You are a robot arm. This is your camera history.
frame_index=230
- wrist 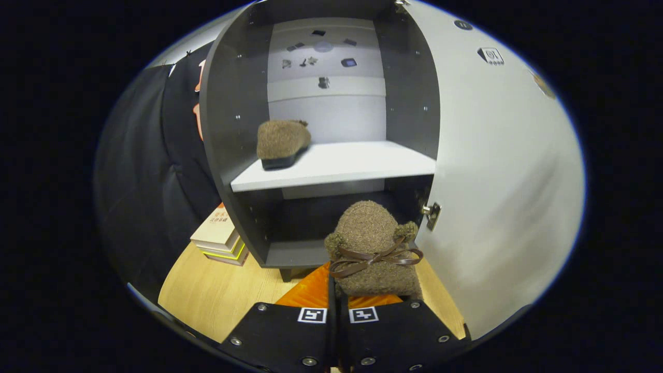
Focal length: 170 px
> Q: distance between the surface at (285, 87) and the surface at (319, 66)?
11.5 cm
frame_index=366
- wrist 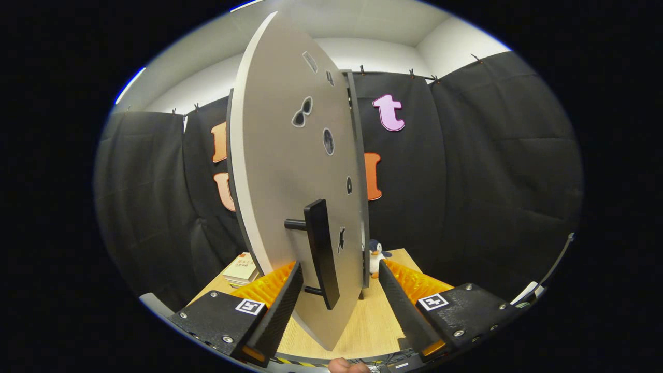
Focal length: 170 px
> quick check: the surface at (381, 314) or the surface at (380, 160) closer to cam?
the surface at (381, 314)
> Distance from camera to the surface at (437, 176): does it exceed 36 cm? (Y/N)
Y
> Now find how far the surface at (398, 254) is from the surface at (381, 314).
47.8 cm
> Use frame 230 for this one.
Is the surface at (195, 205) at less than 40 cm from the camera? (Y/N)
N
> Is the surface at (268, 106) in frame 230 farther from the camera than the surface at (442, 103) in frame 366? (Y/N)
N
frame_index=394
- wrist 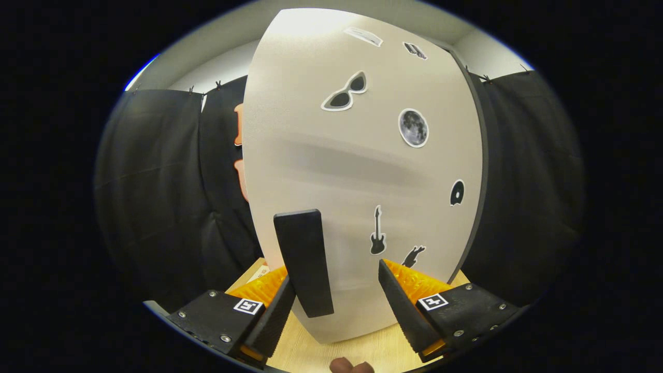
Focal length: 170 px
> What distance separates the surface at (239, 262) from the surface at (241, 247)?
13.3 cm
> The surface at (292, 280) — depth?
11.4 cm
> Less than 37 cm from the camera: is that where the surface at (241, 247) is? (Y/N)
N
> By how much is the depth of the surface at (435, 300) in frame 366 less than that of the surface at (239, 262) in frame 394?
79.1 cm
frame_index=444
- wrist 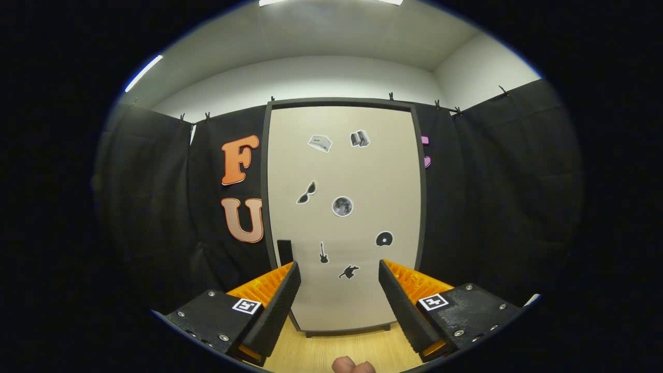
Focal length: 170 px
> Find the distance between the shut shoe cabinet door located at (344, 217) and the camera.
34.3 cm
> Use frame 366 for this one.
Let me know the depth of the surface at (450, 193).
89.8 cm
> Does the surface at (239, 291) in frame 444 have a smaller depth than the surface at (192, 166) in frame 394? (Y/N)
Y
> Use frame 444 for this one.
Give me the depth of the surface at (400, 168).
34.9 cm
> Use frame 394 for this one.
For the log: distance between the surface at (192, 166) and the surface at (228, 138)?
30.8 cm
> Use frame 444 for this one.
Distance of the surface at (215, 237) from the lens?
81.2 cm
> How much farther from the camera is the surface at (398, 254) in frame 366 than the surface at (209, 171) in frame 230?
21.3 cm
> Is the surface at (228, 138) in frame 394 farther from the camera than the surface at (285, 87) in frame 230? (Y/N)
Y
